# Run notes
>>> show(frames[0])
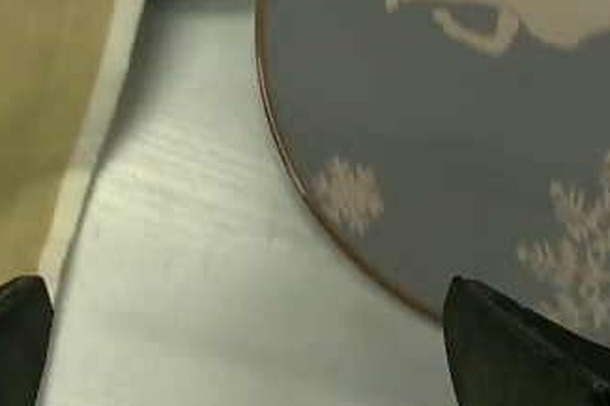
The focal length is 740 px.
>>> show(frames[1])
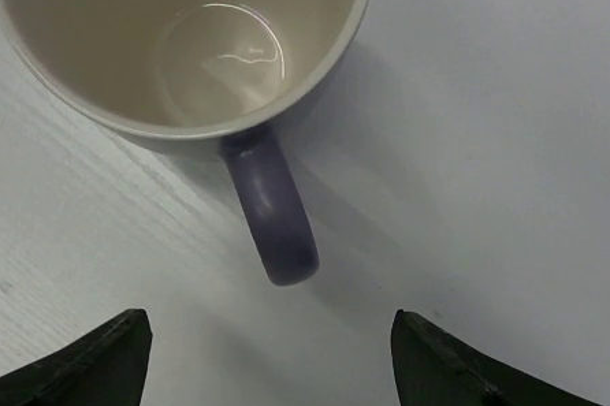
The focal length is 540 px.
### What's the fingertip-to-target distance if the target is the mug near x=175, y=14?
about 12.6 cm

